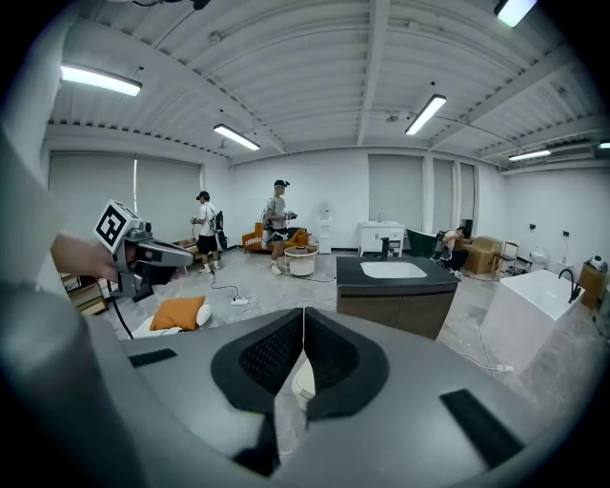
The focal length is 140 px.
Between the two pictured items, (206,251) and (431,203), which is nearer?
(206,251)

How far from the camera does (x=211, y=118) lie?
6.028 ft

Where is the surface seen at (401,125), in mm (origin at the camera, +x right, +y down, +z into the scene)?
(1996, -2393, 2219)

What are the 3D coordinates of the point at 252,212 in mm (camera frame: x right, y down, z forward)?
(-1676, -847, 4263)

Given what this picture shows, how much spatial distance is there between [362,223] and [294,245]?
1.725 meters

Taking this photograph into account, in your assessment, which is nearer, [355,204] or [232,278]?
[232,278]

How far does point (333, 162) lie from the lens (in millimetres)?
3470

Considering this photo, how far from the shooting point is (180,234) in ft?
9.703

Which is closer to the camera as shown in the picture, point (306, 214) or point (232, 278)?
point (232, 278)

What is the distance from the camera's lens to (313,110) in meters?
2.052

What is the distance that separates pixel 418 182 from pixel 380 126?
5.916ft

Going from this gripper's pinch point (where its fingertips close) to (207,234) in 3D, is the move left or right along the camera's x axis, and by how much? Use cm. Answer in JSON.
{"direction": "left", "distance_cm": 196.9}

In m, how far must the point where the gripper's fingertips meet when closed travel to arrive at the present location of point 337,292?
0.744

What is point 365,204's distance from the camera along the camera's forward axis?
344.6cm

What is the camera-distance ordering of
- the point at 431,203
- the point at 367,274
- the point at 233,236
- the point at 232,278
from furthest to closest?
the point at 233,236 > the point at 431,203 > the point at 232,278 > the point at 367,274

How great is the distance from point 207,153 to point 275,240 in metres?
3.206

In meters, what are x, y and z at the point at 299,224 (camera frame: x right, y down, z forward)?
(-0.183, -0.414, 3.952)

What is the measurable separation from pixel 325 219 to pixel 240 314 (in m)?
2.793

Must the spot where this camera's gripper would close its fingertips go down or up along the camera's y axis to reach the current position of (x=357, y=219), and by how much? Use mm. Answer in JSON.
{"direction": "up", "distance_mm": 558}

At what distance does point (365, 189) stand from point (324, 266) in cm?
219.1

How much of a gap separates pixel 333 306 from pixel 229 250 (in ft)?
12.816

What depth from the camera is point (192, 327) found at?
0.888m

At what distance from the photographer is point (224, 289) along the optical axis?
81.03 inches

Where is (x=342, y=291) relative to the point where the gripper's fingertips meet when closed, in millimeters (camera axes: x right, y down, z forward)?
(210, 238, 666)

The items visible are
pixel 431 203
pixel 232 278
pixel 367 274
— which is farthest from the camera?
pixel 431 203

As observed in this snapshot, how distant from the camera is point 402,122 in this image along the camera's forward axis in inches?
83.13

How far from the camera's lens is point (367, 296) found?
0.759m
